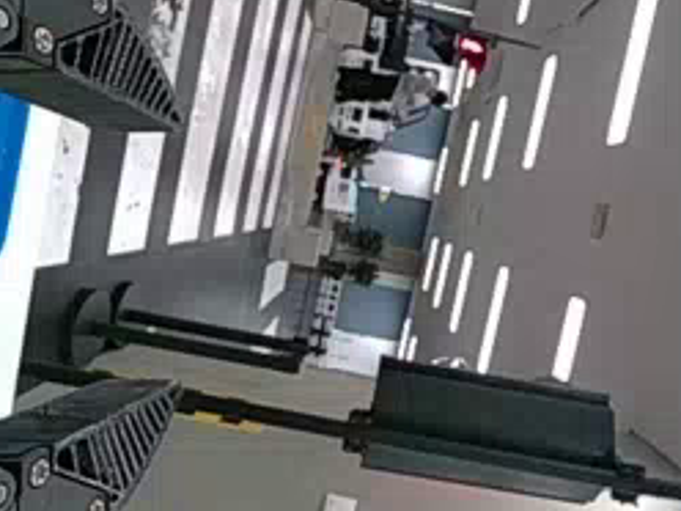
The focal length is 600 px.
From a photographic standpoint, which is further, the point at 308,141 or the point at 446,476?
the point at 308,141

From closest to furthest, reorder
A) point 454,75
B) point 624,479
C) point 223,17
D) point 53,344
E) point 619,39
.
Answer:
point 624,479 < point 53,344 < point 223,17 < point 619,39 < point 454,75

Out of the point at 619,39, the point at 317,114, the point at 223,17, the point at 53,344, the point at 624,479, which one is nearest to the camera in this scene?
the point at 624,479

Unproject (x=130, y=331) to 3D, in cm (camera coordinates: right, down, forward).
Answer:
(-81.7, 29.7, 239.1)

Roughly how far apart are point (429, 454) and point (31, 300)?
53.87 inches

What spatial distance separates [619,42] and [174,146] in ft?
11.171

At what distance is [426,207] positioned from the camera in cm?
1130.3

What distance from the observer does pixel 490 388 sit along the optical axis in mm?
1688

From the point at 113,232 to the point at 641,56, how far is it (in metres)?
3.535

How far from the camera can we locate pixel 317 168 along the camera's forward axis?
6874 mm

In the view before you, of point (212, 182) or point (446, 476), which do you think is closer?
point (446, 476)

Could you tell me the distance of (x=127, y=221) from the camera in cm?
261.4

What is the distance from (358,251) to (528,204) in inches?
212.46

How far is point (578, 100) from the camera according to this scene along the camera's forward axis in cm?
503.2

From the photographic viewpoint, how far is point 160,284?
3224mm

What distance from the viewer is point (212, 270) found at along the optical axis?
13.846ft

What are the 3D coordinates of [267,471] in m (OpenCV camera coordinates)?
(-0.280, 0.847, 2.354)

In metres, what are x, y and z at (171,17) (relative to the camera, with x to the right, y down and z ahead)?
(-0.723, -1.028, 2.615)

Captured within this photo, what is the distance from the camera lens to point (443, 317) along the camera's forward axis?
9.182m

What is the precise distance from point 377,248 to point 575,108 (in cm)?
629.6

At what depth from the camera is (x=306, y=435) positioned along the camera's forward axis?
2.345 meters

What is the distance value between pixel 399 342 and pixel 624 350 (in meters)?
8.165

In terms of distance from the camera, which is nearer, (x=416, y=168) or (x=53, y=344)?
(x=53, y=344)
